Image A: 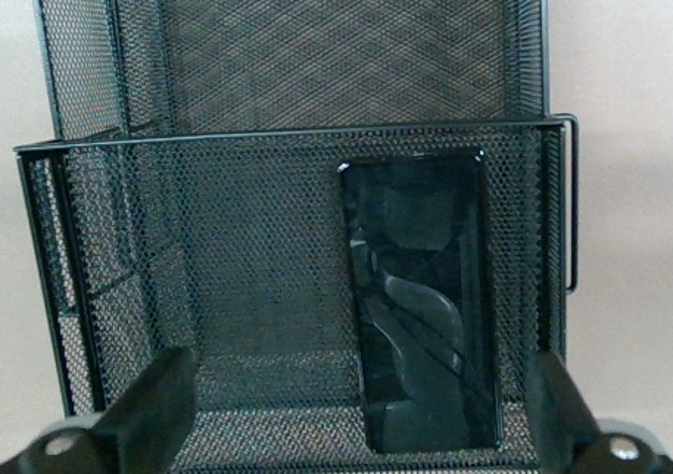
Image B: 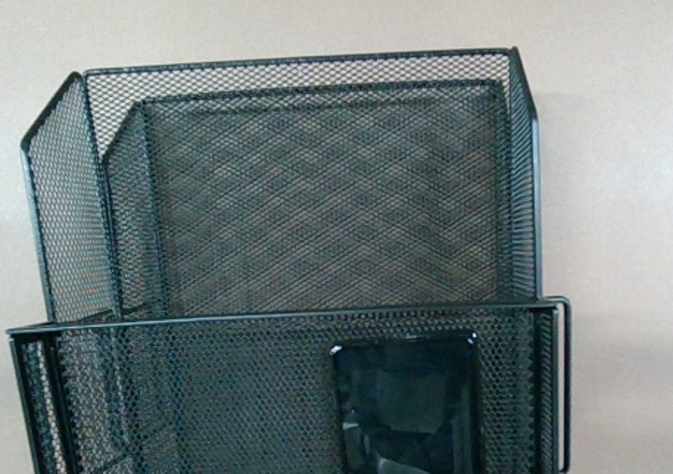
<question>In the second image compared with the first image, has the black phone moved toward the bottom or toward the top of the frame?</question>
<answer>Toward the bottom</answer>
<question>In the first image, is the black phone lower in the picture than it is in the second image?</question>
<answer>No</answer>
